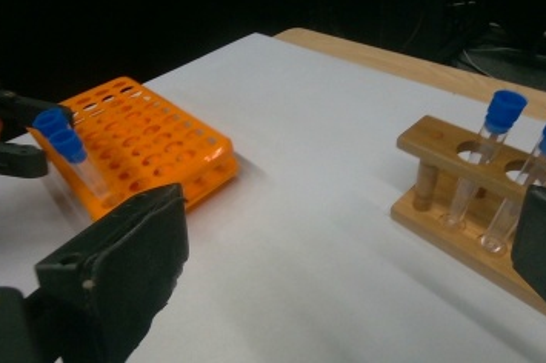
[INFO] physical length of the blue cap at (508, 102): 2 centimeters
[INFO] range to the orange rack at (153, 148): 31 centimeters
[INFO] distance the blue cap at (508, 102) to the orange rack at (153, 148): 28 centimeters
